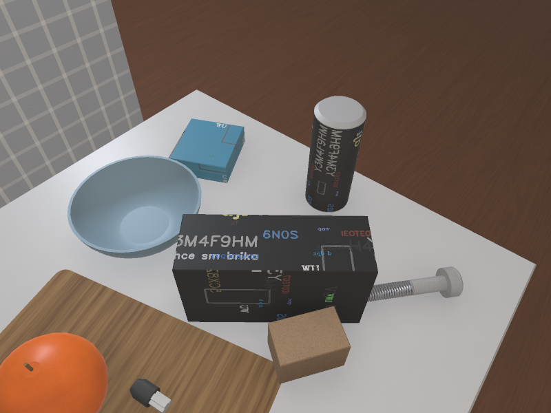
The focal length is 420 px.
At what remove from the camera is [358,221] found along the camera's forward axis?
0.38 m

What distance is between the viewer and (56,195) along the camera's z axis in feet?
1.70

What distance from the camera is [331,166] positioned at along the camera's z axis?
444 mm

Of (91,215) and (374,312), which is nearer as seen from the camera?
(374,312)

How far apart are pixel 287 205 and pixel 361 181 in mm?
106

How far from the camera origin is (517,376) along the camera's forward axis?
0.98m

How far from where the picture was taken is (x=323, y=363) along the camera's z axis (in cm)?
36.2

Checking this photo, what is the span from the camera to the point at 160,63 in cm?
186.6

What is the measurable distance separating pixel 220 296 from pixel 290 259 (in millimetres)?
74

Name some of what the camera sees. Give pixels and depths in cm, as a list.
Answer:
- can (333, 152): 42.9 cm
- box (307, 344): 35.1 cm
- bolt (439, 283): 41.8 cm
- plug (149, 395): 35.2 cm

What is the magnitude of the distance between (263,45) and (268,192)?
164.2 cm

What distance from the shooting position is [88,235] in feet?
1.46

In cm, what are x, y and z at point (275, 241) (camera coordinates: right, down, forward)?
(0.0, 3.0, 35.9)

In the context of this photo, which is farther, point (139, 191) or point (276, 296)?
point (139, 191)

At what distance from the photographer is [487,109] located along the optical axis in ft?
5.52

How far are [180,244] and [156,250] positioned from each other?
78 mm

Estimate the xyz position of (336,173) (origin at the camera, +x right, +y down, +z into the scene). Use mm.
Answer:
(66, -36, 451)

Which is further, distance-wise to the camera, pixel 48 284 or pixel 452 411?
pixel 48 284
